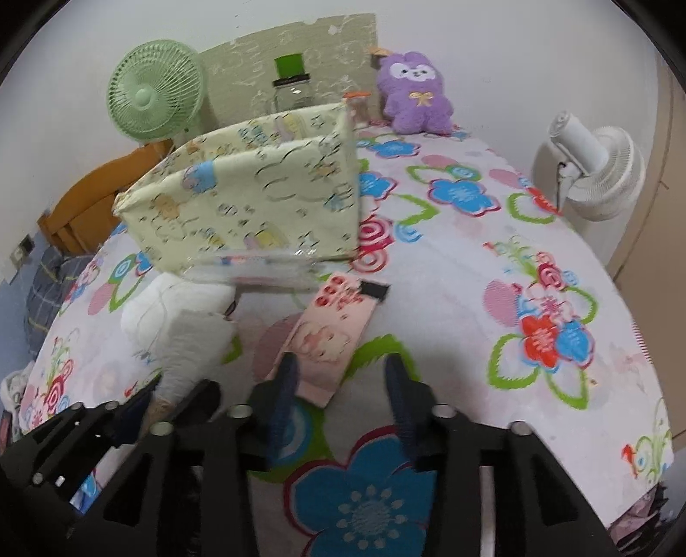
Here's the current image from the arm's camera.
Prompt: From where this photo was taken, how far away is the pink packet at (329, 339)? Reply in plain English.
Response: Roughly 15.1 cm.

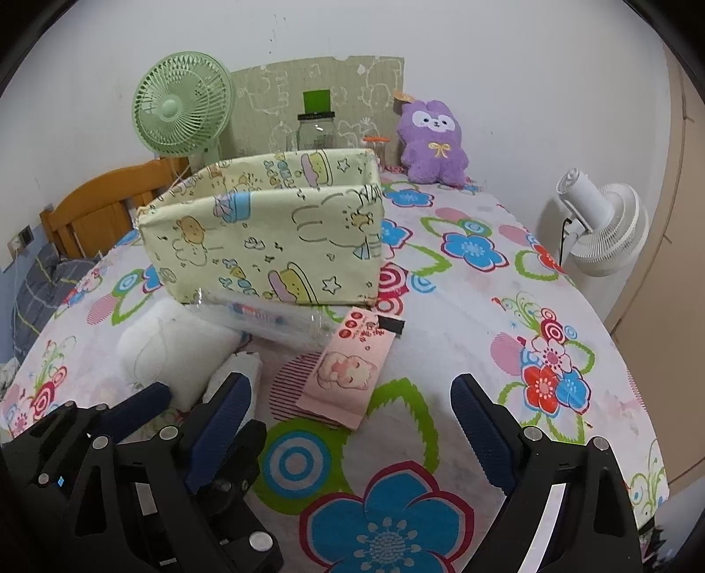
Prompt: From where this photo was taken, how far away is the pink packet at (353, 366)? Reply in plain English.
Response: Roughly 16.3 cm.

